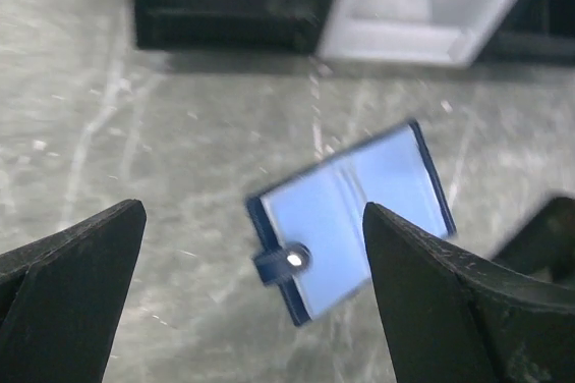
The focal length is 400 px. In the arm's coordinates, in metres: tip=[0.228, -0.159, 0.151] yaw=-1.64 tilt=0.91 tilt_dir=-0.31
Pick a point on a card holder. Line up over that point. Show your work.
Card holder: pixel (306, 218)
Going straight down, the gripper lands at: (218, 190)
Gap right in the picture ≈ 0.060 m
Gap up in the picture ≈ -0.020 m
Picture right, in the arm's axes = (cos(yaw), sin(yaw)) = (cos(-1.64), sin(-1.64)) = (-0.069, -0.998)
Picture up, in the arm's axes = (-sin(yaw), cos(yaw)) = (0.998, -0.069)
Move = gap right × picture right + gap up × picture up = 0.060 × (-0.069, -0.998) + (-0.020) × (0.998, -0.069) = (-0.024, -0.058) m
Goal = tip + move = (0.228, -0.159) + (-0.024, -0.058) = (0.204, -0.217) m
Length of the move = √((-0.024)² + (-0.058)²) = 0.063 m
Lined up to begin with (within 0.02 m)? 0.063 ≥ 0.02, so no
